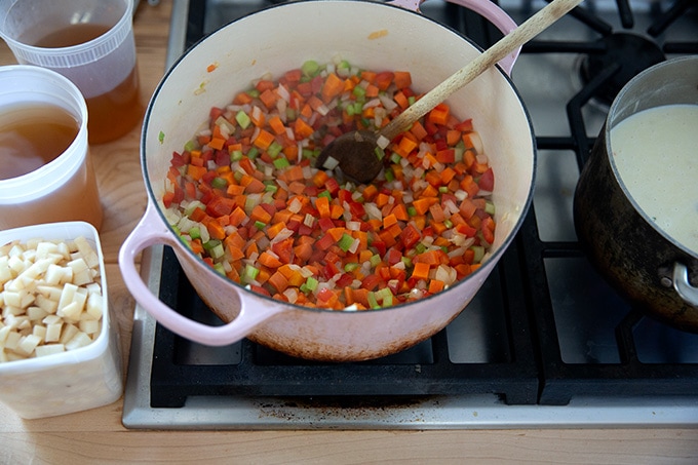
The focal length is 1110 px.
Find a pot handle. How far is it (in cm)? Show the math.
Pixel: (162, 310)
Opposite edges: (123, 242), (240, 339)
Apparent size = √((240 - 123)² + (339 - 242)²) = 152 px
Actual size ≈ 10.4 cm
Distance = focal length × actual size / apparent size = 1110 × 10.4 / 152 = 75.9 cm
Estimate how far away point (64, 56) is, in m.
0.931
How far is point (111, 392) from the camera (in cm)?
87.8
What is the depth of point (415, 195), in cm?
96.7
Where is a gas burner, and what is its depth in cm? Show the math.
Pixel: (622, 57)
Opposite edges: (584, 83), (654, 42)
Apparent size = √((654 - 584)² + (83 - 42)²) = 81 px
Actual size ≈ 7.6 cm
Distance = focal length × actual size / apparent size = 1110 × 7.6 / 81 = 104.1 cm
